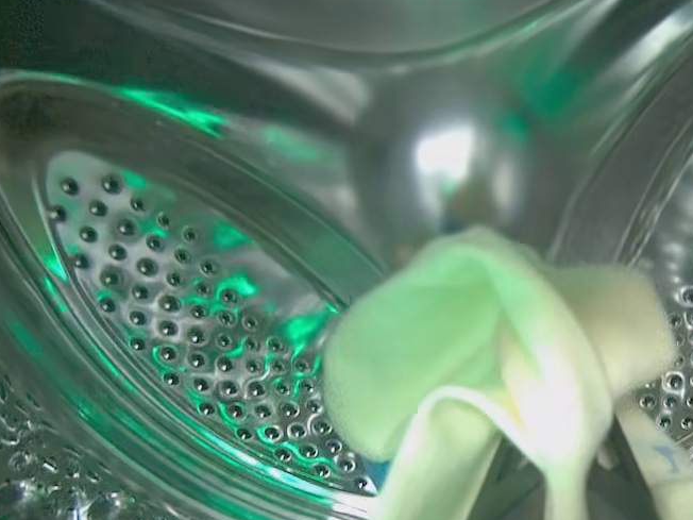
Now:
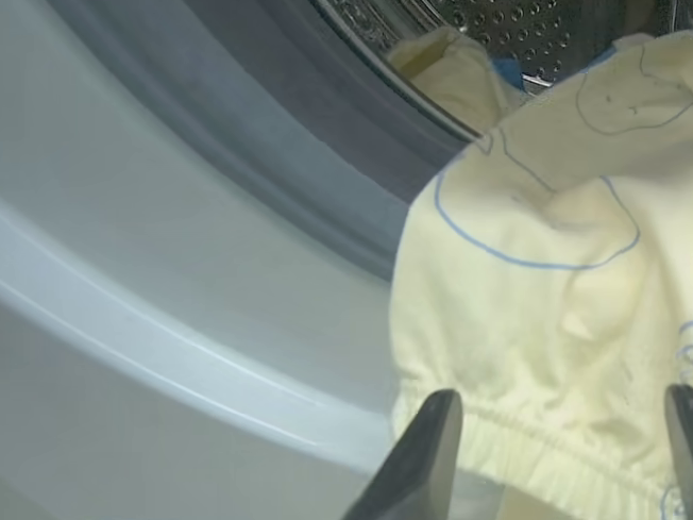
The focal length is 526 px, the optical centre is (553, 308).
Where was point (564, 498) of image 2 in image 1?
out of view
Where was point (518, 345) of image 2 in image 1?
out of view
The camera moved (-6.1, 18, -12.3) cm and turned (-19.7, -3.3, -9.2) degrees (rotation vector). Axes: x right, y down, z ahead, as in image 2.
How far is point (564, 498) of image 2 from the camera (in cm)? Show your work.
Match in image 1: out of view, so can't triangulate
Depth by eye ~ 13.3 cm
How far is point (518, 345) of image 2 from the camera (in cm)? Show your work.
Match in image 1: out of view, so can't triangulate
Depth by eye ~ 13.2 cm
